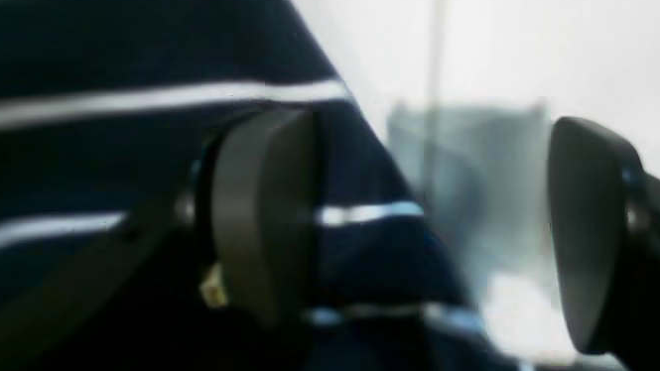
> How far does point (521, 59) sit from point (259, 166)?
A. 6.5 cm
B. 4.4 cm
A
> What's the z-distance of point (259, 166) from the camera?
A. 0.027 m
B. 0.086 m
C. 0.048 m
B
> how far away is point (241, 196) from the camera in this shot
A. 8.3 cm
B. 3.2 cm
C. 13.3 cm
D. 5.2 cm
A
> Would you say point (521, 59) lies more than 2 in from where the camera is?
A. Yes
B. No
A
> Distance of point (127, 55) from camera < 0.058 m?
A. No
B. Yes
A
